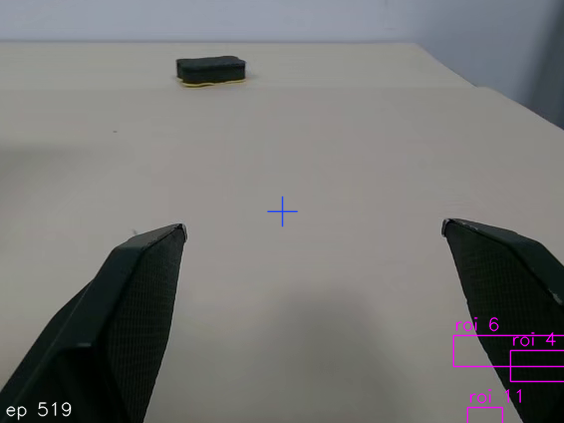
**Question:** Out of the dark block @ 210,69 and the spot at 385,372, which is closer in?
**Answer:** spot at 385,372

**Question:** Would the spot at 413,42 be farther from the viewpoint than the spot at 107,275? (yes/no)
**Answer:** yes

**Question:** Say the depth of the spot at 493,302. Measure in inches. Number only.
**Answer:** 3.2

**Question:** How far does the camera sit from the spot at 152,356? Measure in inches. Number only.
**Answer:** 3.1

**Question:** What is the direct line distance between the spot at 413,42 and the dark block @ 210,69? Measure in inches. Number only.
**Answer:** 13.5

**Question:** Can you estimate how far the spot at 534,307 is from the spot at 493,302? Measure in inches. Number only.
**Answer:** 0.5

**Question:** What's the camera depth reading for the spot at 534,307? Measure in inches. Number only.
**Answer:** 2.8

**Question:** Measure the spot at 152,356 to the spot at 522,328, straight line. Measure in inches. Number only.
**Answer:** 2.8

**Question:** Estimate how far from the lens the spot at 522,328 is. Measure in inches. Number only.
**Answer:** 2.9

